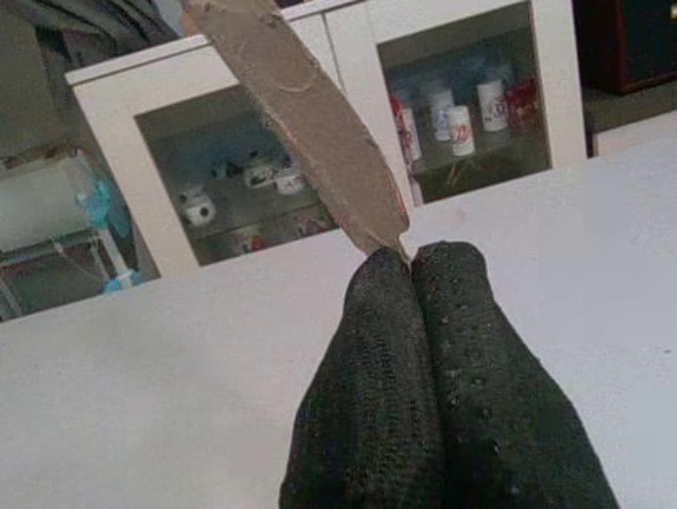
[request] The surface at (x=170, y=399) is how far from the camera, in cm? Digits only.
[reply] 36
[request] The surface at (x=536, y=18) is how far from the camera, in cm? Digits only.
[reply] 80
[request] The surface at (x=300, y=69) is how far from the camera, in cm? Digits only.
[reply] 10
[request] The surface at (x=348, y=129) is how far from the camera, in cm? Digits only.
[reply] 10
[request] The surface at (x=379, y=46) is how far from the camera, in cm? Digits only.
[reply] 81
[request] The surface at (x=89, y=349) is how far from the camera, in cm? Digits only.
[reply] 45
